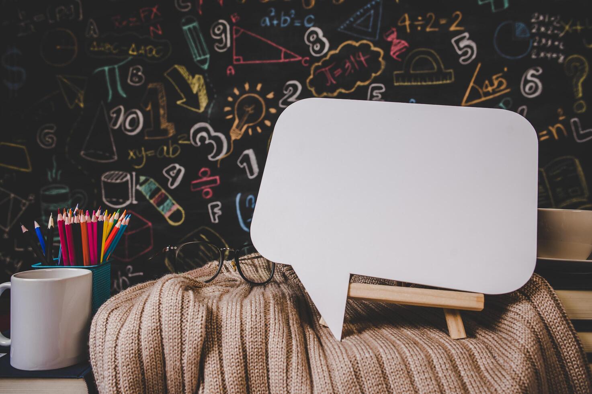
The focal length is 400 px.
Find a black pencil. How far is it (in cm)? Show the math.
Location: (50, 242)
Edge pixels: (49, 265), (51, 213)
Size in the image = sqrt((51 - 49)^2 + (265 - 213)^2) = 52 px
Physical size: about 5.7 cm
Depth = focal length * physical size / size in the image = 400 * 5.7 / 52 = 43.8 cm
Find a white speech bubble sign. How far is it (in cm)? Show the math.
Location: (400, 198)
Edge pixels: (257, 198), (537, 195)
Size in the image = sqrt((537 - 257)^2 + (198 - 195)^2) = 280 px
Physical size: about 25.5 cm
Depth = focal length * physical size / size in the image = 400 * 25.5 / 280 = 36.4 cm
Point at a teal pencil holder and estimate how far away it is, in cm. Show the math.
Location: (96, 280)
Edge pixels: (33, 264), (110, 289)
Size in the image = sqrt((110 - 33)^2 + (289 - 264)^2) = 81 px
Physical size: about 8.5 cm
Depth = focal length * physical size / size in the image = 400 * 8.5 / 81 = 42.0 cm
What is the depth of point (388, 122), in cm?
38.9
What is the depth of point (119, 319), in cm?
33.2
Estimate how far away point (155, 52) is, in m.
0.65
